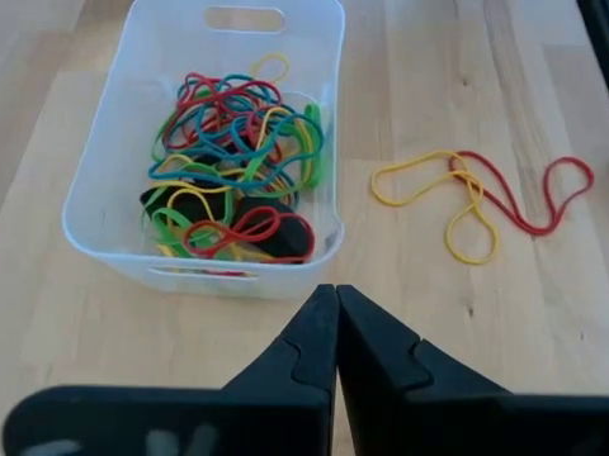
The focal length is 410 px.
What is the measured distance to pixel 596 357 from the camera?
261 millimetres

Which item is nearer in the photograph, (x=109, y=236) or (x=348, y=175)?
(x=109, y=236)

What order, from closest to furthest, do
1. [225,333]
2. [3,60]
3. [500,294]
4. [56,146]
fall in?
1. [225,333]
2. [500,294]
3. [56,146]
4. [3,60]

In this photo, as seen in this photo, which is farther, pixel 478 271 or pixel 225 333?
pixel 478 271

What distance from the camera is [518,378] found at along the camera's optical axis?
9.94 inches

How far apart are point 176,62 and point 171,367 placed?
0.825 feet

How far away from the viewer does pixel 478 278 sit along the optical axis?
0.280 meters

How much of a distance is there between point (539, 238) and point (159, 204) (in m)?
0.262

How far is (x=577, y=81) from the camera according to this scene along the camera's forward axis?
364 millimetres

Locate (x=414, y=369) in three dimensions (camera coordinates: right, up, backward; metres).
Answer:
(0.017, -0.022, -0.064)

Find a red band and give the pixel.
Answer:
(537, 231)

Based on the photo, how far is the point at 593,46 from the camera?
391 mm

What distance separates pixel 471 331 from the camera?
26.3 centimetres

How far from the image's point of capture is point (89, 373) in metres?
0.236

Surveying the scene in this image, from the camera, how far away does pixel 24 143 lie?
0.304 metres

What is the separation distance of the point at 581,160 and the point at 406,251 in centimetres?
16.6

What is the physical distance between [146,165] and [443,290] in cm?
22.7

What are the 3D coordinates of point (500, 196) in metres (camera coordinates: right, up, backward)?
(0.143, 0.023, -0.308)

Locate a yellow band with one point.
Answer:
(489,227)
